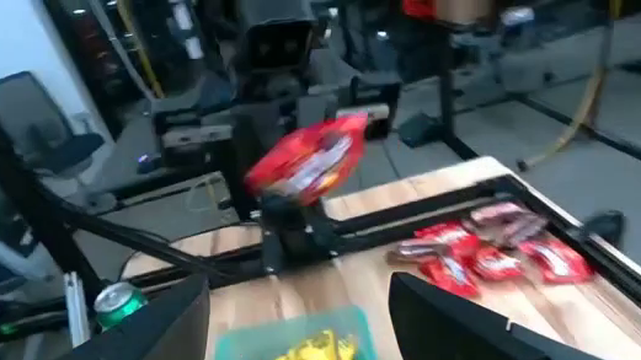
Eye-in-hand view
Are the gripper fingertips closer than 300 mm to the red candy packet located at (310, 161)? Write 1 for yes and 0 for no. 1
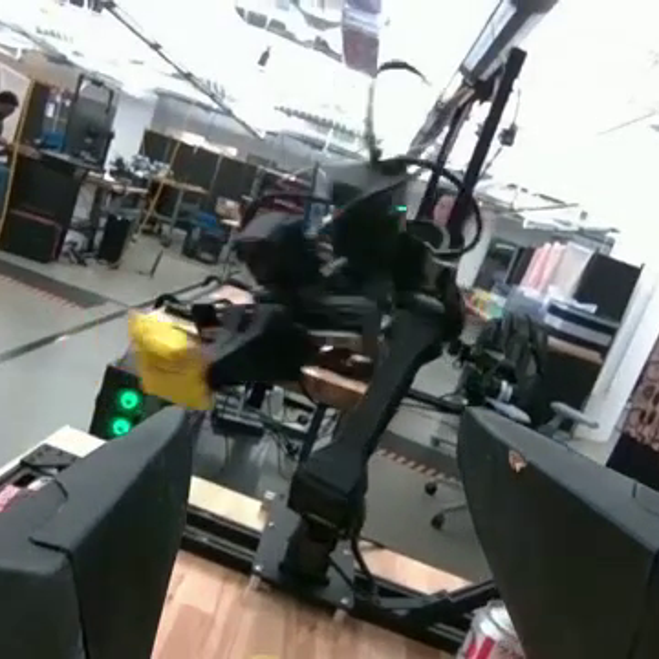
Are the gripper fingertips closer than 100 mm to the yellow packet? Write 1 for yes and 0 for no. 0
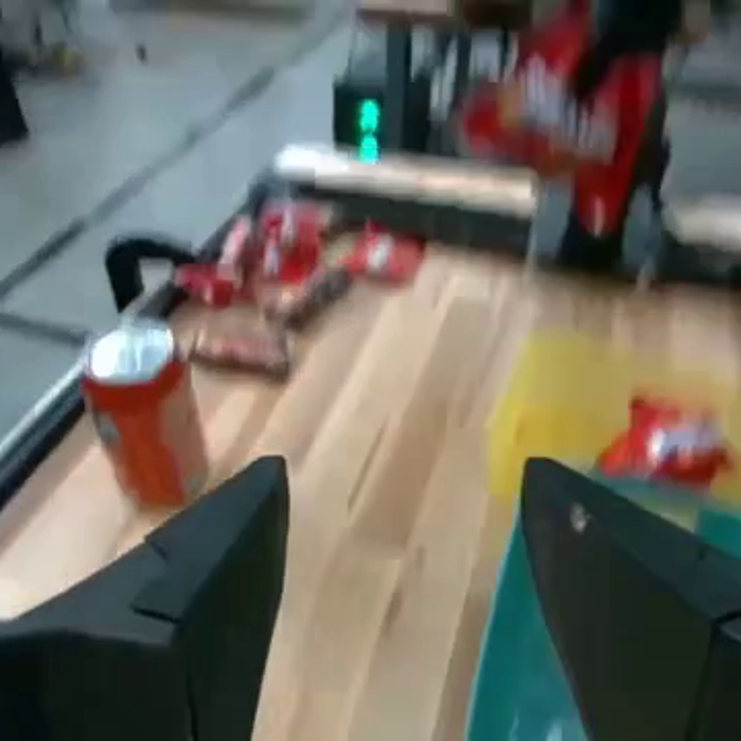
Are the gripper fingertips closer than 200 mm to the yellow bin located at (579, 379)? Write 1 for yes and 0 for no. 0
